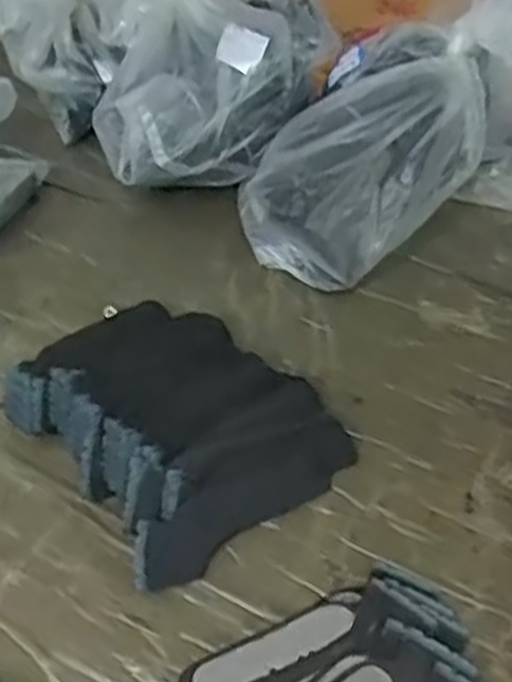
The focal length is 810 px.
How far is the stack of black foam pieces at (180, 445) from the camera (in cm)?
49.6
